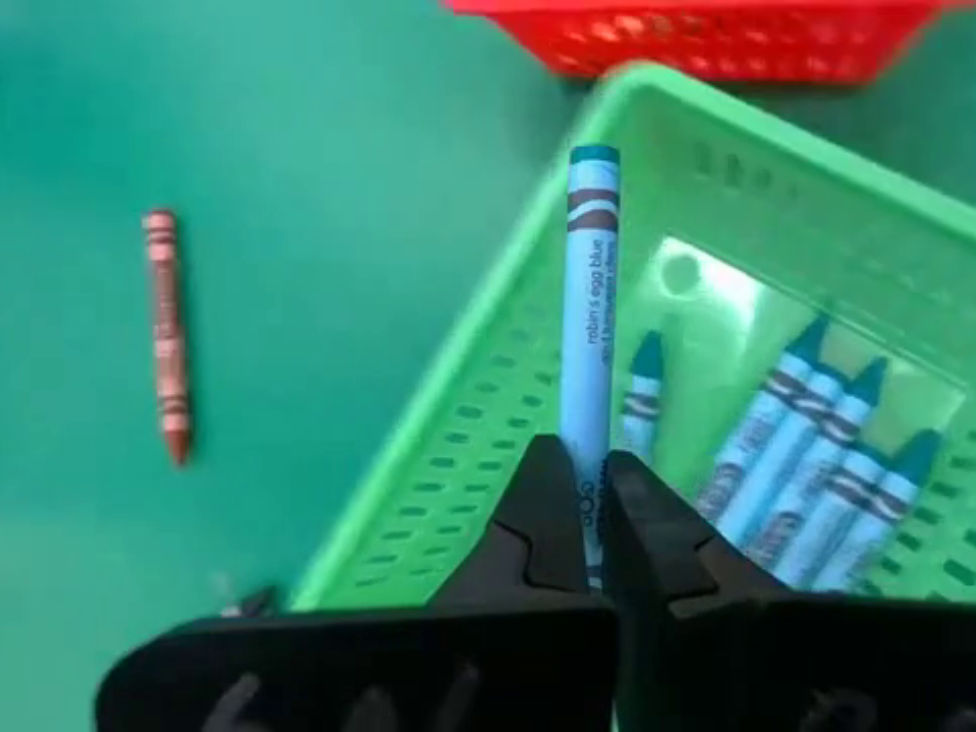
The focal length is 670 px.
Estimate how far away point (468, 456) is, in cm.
16.1
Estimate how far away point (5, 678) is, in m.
0.25
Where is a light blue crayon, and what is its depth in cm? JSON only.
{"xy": [840, 572], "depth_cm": 15.6}
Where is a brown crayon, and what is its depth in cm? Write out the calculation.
Position in the image: (159, 222)
Edges: (158, 210), (178, 465)
Span in the image = √((178 − 158)² + (465 − 210)²) = 256 px
Physical span ≈ 9.4 cm
Distance = focal length × physical span ÷ span in the image = 670 × 9.4 ÷ 256 = 24.6 cm
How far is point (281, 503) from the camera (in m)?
0.22
